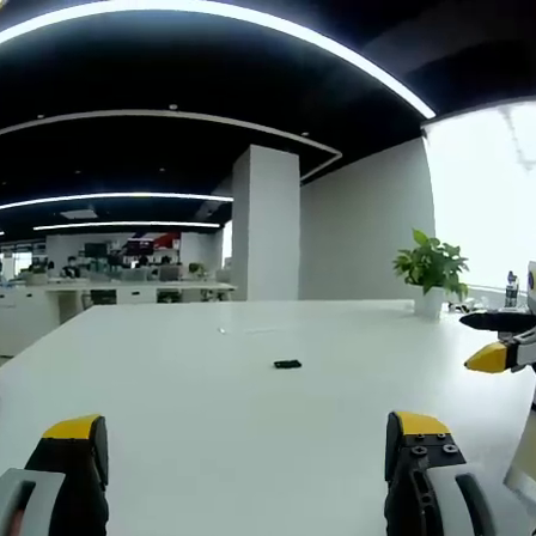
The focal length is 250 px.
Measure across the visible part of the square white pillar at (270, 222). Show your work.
True size: about 86.4 cm
Edges: (234, 222), (300, 223)
Apparent size = sqrt((300 - 234)^2 + (223 - 222)^2) = 66 px
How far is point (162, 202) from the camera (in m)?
5.080
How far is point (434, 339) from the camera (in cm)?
50.9
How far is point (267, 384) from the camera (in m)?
0.316
